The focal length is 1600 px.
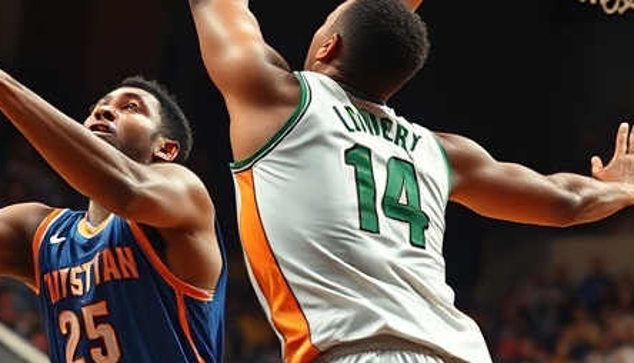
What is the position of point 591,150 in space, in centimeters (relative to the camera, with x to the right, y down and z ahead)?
(398, -45, 2353)

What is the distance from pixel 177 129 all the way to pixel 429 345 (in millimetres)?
1491

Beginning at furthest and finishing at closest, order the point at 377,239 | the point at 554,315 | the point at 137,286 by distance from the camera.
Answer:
1. the point at 554,315
2. the point at 137,286
3. the point at 377,239

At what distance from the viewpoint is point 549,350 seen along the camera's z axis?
790 inches

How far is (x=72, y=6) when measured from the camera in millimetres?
21992

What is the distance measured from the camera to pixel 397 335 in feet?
11.8

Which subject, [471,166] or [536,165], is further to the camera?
[536,165]

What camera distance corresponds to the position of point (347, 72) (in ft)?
13.1

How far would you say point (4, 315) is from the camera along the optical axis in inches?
654

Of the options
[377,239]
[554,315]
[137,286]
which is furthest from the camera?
[554,315]

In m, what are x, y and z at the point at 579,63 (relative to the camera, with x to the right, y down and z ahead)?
(3.94, -1.78, 24.44)

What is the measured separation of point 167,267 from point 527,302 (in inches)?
704

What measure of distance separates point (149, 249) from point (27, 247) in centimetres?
49

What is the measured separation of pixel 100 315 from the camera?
4374mm

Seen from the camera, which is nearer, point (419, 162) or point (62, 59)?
point (419, 162)

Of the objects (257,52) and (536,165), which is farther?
(536,165)

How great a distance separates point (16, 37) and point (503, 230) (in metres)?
7.76

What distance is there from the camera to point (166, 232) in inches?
172

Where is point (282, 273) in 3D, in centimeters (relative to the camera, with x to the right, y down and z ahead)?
(-8, 21, 371)

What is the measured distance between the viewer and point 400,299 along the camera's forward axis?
3648mm

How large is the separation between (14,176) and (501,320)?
6808 millimetres

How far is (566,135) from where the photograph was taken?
2412 cm

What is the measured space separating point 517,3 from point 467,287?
4378 millimetres
